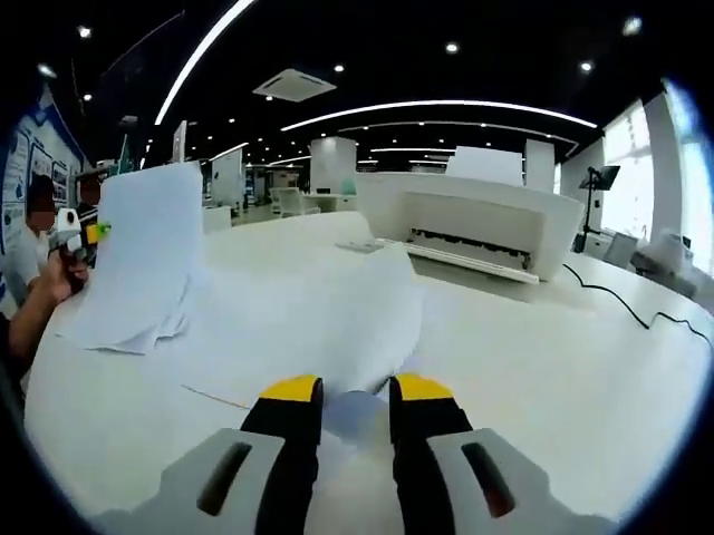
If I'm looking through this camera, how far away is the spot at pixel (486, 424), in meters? 0.100 meters
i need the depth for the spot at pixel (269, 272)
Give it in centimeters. 32.6 centimeters
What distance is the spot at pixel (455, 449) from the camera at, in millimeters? 51 millimeters
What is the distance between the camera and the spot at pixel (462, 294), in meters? 0.271 meters
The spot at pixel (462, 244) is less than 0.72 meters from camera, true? yes
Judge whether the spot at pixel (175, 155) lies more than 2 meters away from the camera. yes
